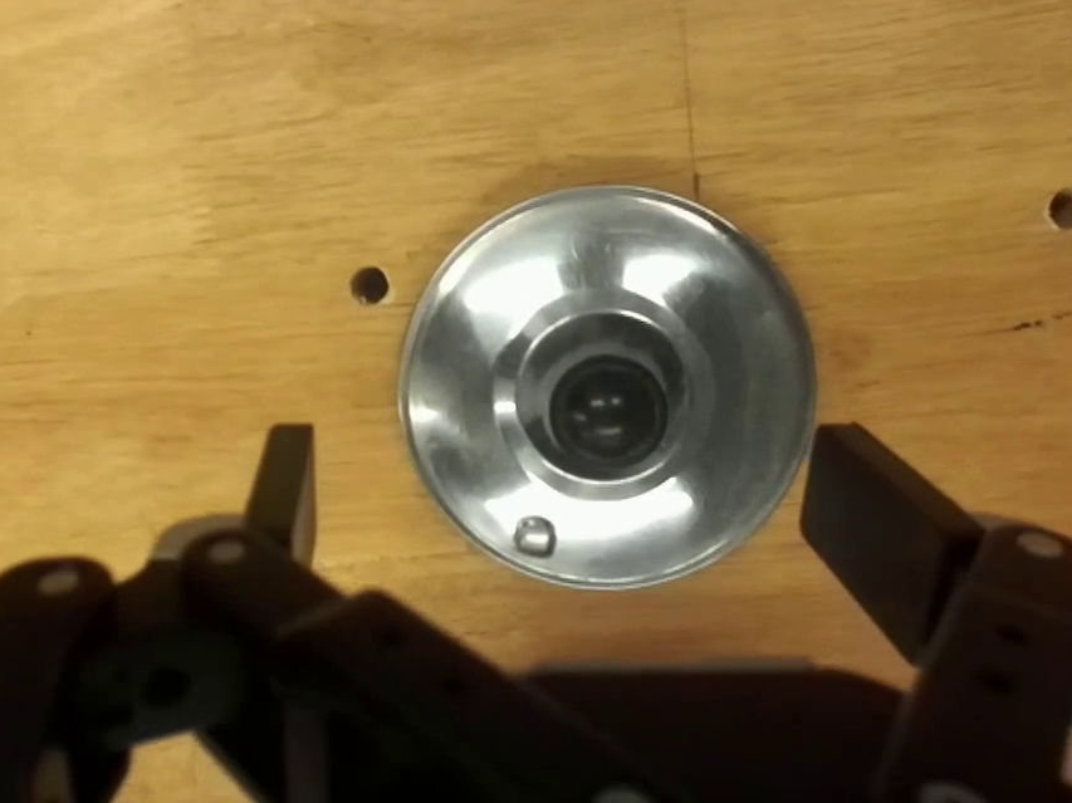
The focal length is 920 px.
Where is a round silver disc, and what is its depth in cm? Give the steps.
Pixel: (608, 361)
Endpoints: (400, 387), (814, 387)
Apparent span = 814 - 400 = 414 px
Actual span ≈ 9.5 cm
Depth = focal length · actual span / apparent span = 920 · 9.5 / 414 = 21.1 cm
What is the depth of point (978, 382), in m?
0.213
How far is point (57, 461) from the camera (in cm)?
24.7
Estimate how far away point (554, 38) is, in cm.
21.6
